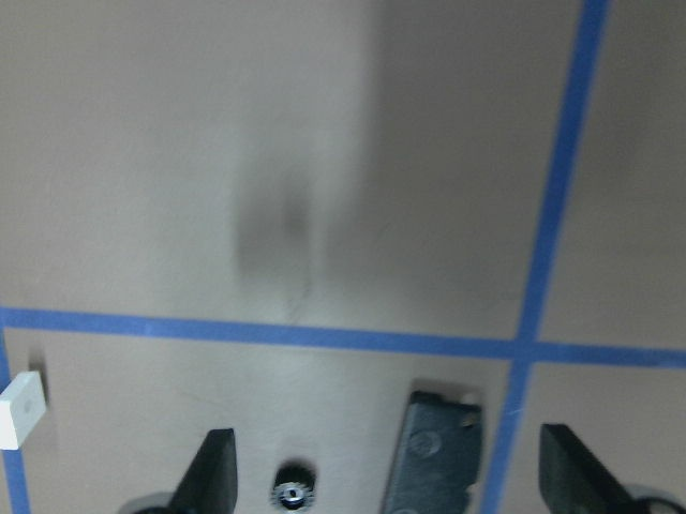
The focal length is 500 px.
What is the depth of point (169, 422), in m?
0.250
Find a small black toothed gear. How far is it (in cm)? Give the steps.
Location: (294, 482)
Endpoints: (273, 487), (313, 487)
Span in pixels = 313 − 273 = 40 px
Real span ≈ 2.1 cm
Distance = focal length × real span / span in pixels = 500 × 2.1 / 40 = 26.2 cm
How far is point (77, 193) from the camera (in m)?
0.214
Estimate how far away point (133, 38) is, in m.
0.194
